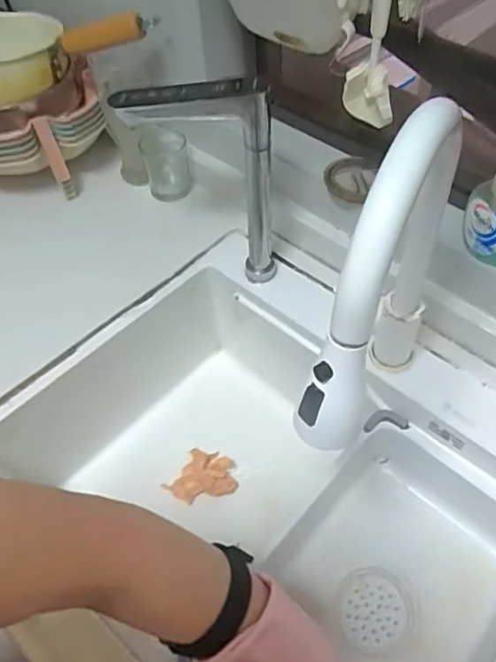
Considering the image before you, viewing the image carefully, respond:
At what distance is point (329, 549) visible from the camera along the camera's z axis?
2.230 feet

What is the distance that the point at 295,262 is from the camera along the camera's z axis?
799 mm

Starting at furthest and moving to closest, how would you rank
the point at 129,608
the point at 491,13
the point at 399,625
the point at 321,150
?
the point at 491,13 > the point at 321,150 > the point at 399,625 > the point at 129,608

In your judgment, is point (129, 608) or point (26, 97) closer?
point (129, 608)

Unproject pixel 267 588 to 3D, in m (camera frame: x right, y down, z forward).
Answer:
(0.017, 0.191, 0.420)

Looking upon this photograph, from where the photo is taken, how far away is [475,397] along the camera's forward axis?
634mm

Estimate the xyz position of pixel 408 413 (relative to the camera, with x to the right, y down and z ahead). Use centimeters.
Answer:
(19.7, 10.0, 65.8)

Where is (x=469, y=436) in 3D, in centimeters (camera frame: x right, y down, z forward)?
(25.3, 11.9, 60.7)

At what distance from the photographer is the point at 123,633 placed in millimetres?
508

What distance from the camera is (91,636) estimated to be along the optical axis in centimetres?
50.3

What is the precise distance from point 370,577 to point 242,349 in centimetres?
39.2

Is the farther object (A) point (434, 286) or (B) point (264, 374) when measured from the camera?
(B) point (264, 374)

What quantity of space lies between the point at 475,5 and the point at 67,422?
1.37 meters

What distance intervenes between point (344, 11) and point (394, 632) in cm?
68.2

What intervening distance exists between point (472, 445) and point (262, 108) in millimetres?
431

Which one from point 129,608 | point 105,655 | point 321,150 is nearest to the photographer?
point 129,608

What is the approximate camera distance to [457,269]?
0.63 meters

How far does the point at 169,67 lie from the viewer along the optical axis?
776mm

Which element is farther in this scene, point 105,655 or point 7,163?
point 7,163

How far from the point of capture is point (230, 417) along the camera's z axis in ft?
3.04

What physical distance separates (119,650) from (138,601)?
0.19 metres

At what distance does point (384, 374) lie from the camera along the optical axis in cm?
65.9

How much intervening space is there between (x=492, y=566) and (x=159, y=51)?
77.1 cm
